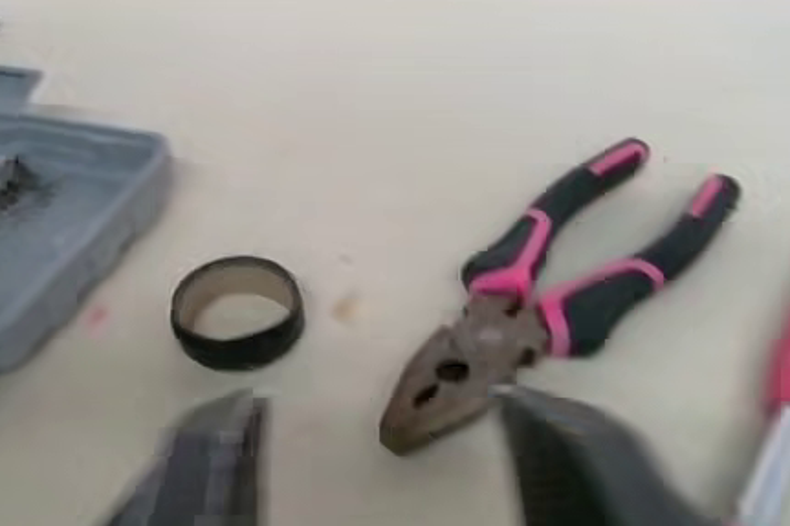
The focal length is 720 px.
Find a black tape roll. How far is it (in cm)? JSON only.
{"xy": [241, 275], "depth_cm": 24.4}
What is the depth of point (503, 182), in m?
0.264
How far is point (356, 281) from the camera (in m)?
0.239
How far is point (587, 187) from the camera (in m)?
0.245
